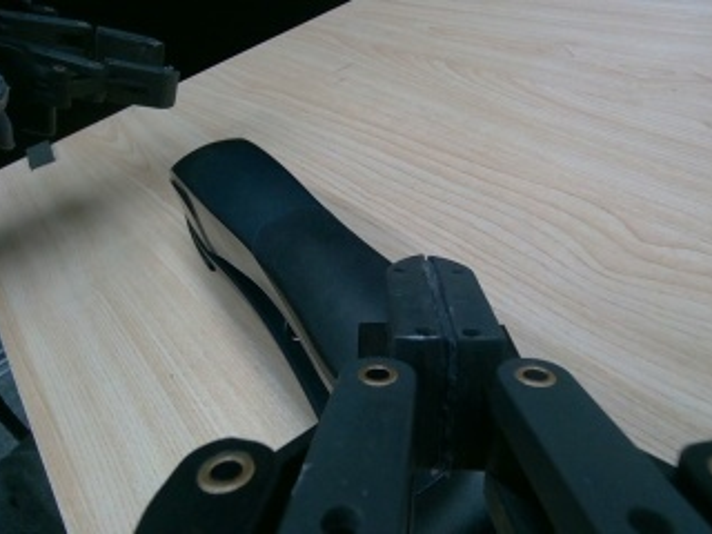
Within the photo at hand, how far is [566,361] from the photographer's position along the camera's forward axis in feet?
0.60

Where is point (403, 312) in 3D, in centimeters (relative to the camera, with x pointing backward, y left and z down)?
(-8.4, -0.8, 0.8)

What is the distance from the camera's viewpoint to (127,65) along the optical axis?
28.4cm

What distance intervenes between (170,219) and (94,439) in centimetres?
15.1

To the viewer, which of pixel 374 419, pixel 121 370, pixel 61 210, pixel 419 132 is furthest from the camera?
pixel 61 210

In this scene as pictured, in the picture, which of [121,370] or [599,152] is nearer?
[121,370]

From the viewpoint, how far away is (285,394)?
0.20m

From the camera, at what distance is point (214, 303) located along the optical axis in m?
0.25

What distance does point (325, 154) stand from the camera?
33.4 centimetres

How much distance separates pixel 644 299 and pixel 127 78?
0.965 feet

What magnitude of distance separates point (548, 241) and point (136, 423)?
0.20m

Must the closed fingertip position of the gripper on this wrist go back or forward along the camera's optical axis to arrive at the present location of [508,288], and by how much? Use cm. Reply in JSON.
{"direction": "forward", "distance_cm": 10.3}

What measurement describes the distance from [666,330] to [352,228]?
0.16 meters

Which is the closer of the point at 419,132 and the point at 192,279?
the point at 192,279

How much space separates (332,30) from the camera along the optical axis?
51.5 centimetres

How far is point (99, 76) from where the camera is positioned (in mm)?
273

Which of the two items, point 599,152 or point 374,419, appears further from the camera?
point 599,152

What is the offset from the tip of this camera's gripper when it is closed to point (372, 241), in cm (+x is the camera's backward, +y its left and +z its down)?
(-14.6, 0.6, -2.0)

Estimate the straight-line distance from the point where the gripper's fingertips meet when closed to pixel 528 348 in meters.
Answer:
0.10

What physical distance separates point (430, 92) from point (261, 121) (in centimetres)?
13.6

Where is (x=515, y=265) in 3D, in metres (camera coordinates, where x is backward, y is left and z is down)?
(-0.223, -0.075, -0.001)

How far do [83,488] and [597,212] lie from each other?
25.5 centimetres

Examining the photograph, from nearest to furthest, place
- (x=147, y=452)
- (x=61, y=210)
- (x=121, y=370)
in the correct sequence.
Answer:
(x=147, y=452)
(x=121, y=370)
(x=61, y=210)

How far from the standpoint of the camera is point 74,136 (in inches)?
17.83

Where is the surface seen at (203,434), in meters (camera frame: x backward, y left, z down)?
(-0.196, 0.060, 0.067)

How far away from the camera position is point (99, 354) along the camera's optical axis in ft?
0.79

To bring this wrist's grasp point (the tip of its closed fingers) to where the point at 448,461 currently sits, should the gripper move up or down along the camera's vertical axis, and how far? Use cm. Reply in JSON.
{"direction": "down", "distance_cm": 2.6}
